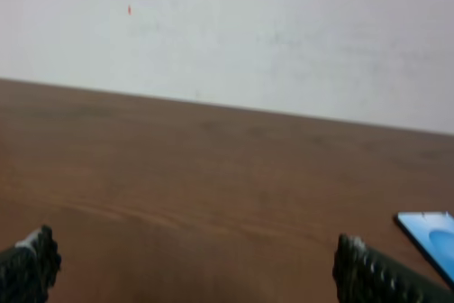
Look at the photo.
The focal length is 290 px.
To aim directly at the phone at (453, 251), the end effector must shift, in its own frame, down.
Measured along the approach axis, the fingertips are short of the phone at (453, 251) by 165 mm.
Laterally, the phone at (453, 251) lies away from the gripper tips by 279 mm to the right.
